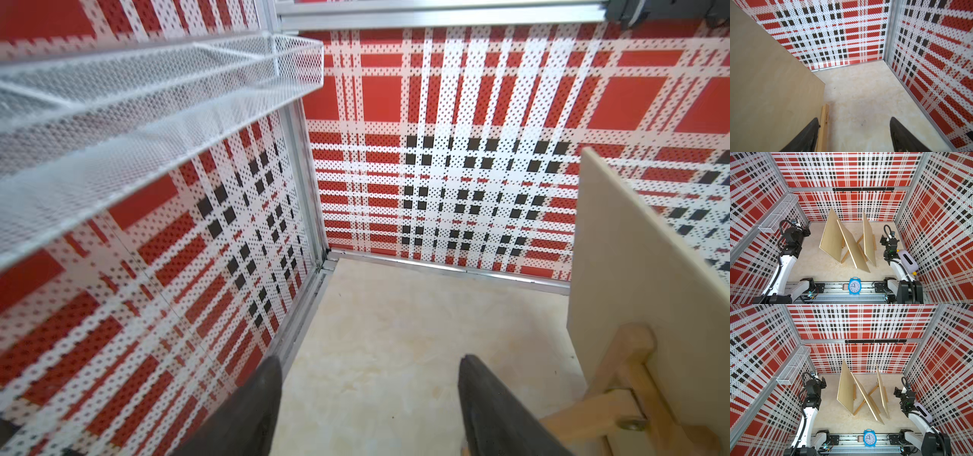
Along the approach axis only, how far from the fingertips to the bolted leg joint at 624,394? [centimetres] Leave out the unit.
Answer: 6.1
Tell me if the board at 640,276 is further right than the fingers. Reply YES or NO.
Answer: YES.
left or right for the bolted leg joint at 624,394
Answer: right
After going 20 cm forward, am I still short of the board at 640,276? Reply YES or NO.
Answer: NO.
Identify whether the end effector should move up or down in the wrist image to point at the bolted leg joint at 624,394.
Answer: down
